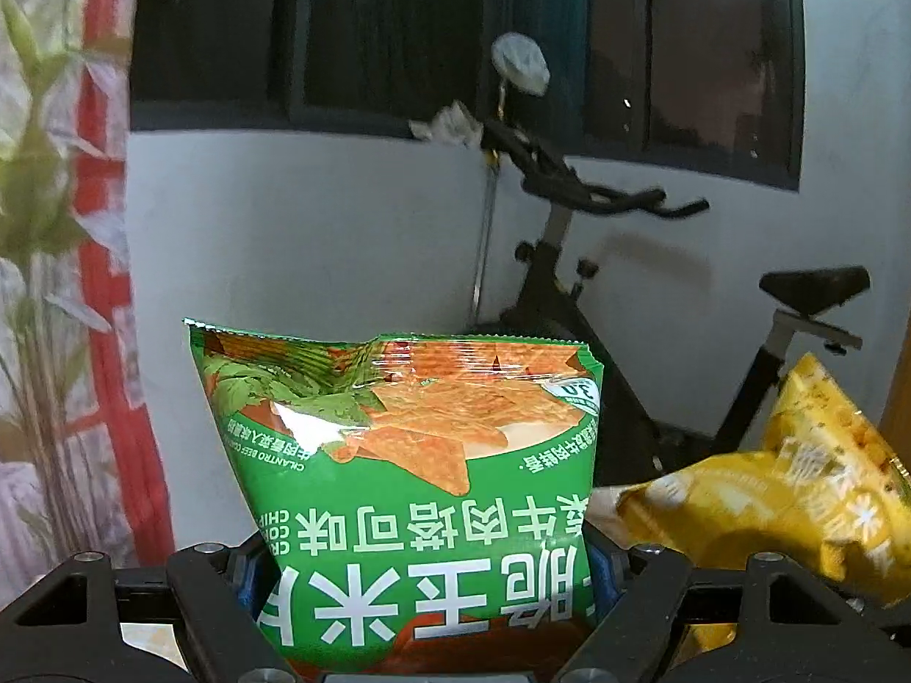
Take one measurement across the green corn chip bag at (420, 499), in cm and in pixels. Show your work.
Physical size ≈ 7.3 cm
Endpoints: (243, 494), (586, 505)
Size in pixels = √((586 − 243)² + (505 − 494)²) = 343 px
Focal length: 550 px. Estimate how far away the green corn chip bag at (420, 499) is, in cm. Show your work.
Depth = focal length × physical size ÷ size in pixels = 550 × 7.3 ÷ 343 = 11.7 cm
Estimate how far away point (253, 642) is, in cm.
6.8
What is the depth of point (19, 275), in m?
0.443
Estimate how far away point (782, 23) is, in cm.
93.0
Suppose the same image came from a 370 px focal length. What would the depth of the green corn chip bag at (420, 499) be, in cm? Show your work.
Depth = focal length × physical size ÷ size in pixels = 370 × 7.3 ÷ 343 = 7.9 cm
